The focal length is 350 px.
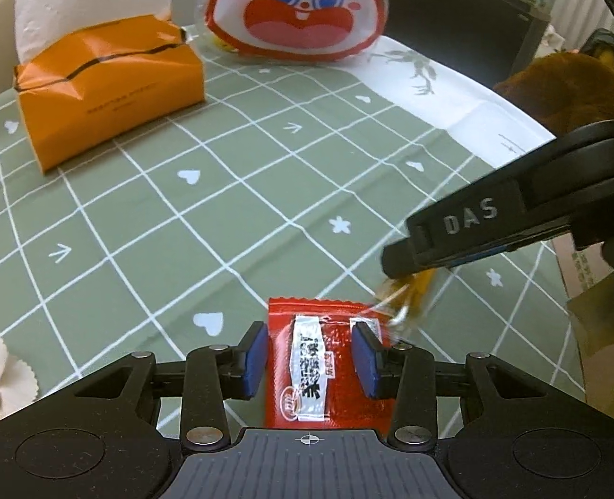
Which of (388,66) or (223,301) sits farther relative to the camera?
(388,66)

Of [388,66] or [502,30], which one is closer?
[388,66]

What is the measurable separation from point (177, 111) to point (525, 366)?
32.0 cm

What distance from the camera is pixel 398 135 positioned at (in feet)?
0.96

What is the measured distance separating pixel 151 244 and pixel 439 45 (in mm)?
2095

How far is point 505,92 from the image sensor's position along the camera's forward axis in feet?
2.02

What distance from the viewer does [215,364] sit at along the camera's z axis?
0.09 m

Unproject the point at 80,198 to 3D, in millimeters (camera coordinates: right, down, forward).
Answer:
(-151, -34, 200)

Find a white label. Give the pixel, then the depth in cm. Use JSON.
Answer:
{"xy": [321, 370], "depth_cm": 13.5}

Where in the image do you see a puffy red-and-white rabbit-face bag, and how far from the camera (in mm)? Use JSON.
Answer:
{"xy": [298, 6], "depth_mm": 300}

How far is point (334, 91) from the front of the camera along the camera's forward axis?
12.75 inches

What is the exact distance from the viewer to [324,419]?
12.3cm

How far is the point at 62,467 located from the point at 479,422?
8.1 cm

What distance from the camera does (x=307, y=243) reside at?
207 mm

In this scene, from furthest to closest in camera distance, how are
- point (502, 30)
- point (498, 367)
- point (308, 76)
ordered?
point (502, 30) → point (308, 76) → point (498, 367)

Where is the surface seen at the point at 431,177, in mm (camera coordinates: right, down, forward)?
(99, -57, 265)

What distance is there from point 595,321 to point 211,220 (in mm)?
262

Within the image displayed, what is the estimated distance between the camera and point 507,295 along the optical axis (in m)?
0.21

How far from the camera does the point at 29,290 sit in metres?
0.16
